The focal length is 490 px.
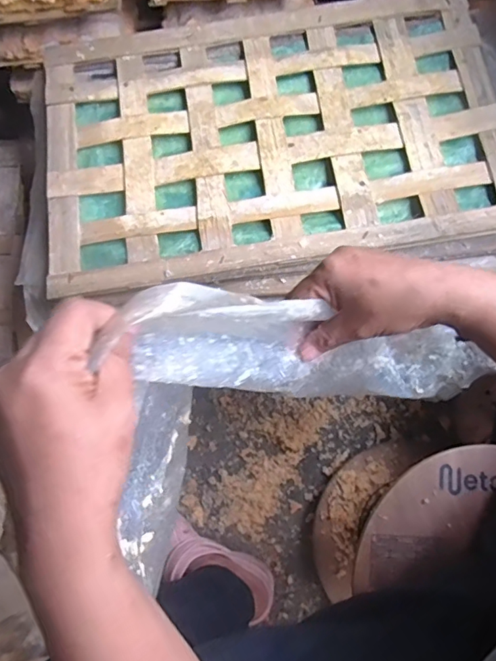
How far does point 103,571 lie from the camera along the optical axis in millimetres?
235

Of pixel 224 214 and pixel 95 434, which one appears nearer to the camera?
pixel 95 434

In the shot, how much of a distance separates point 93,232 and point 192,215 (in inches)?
4.48

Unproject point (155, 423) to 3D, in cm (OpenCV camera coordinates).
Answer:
(-8.7, 8.8, 46.5)

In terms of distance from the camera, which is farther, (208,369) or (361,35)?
(361,35)

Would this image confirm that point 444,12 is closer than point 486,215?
No

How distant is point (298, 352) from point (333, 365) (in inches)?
2.12

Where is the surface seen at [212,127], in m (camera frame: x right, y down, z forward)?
(-0.042, -0.243, 0.602)

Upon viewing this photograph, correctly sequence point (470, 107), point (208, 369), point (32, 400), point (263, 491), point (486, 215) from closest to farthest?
point (32, 400)
point (208, 369)
point (486, 215)
point (470, 107)
point (263, 491)

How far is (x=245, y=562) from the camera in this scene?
27.72 inches

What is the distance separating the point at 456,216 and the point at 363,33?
0.936ft

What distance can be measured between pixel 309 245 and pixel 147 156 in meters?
0.224

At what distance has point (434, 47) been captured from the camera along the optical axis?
0.617 metres

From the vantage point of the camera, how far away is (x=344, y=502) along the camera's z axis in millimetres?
721

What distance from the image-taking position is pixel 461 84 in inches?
23.62

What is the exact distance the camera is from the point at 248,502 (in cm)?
76.1

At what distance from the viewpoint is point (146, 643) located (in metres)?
0.246

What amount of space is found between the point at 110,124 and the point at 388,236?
1.169ft

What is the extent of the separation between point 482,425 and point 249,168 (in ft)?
1.691

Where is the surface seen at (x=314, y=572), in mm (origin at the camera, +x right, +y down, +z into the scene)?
(102, 368, 732)

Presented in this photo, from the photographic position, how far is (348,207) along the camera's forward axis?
55.5cm

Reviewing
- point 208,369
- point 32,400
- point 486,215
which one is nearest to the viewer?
point 32,400

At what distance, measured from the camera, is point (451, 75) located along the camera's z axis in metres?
0.606
